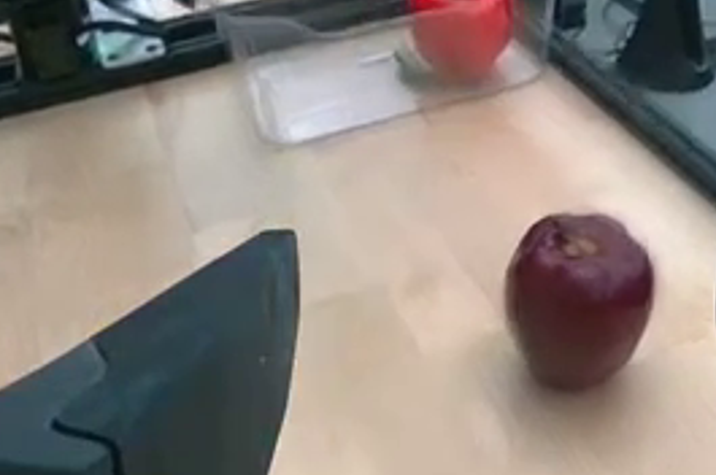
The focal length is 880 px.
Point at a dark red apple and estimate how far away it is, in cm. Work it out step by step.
Pixel: (579, 282)
Edge pixels: (579, 217), (579, 387)
Span in the image = 387 − 217 = 170 px
True span ≈ 8.0 cm
Depth = focal length × true span ÷ span in the image = 880 × 8.0 ÷ 170 = 41.4 cm
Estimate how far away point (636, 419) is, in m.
0.414
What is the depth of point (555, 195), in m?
0.563
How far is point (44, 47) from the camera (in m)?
0.680
